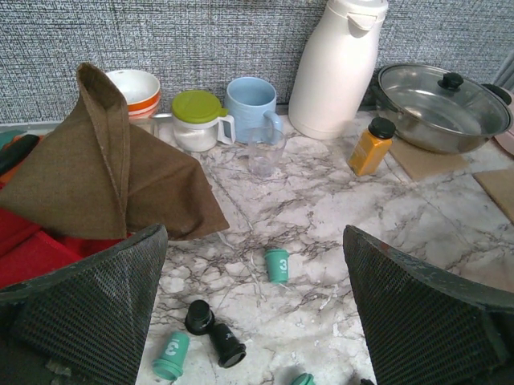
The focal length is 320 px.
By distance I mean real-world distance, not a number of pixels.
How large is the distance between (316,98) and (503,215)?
0.408m

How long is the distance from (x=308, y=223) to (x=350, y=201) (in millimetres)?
95

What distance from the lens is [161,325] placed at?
387 mm

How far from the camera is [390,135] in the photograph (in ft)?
1.701

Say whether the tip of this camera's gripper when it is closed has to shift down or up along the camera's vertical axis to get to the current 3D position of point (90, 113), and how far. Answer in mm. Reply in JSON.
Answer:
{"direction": "up", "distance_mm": 119}

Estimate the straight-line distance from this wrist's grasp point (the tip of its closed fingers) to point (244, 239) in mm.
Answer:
331

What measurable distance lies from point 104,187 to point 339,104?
0.417 m

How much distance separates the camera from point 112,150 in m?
0.432

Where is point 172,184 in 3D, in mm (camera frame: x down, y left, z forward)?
(-15, 130, 486)

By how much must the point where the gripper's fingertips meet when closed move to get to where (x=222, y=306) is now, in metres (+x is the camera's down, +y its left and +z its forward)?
(0.130, 0.039, 0.261)

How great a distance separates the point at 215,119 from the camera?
0.530 m

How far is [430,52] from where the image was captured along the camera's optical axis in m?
0.729

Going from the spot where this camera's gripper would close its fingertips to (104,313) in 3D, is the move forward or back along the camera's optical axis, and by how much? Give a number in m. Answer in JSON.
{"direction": "back", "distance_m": 0.057}

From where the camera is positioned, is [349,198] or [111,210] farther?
[349,198]

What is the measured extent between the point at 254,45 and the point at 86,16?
0.965 ft

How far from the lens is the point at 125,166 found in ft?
1.448

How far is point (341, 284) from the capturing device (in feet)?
1.480

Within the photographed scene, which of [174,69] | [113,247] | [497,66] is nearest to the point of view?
[113,247]

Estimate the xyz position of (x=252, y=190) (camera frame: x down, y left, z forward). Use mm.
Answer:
(-7, 7, 538)

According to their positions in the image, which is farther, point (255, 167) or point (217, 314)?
point (255, 167)

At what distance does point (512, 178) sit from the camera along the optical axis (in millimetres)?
644

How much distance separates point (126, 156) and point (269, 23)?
373 mm

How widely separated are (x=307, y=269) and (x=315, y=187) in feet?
0.529

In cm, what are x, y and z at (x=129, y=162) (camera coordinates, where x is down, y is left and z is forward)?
(-4.5, 18.1, 44.7)

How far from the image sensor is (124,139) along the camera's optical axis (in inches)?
17.08

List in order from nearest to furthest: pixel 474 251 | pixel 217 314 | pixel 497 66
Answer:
pixel 217 314
pixel 474 251
pixel 497 66
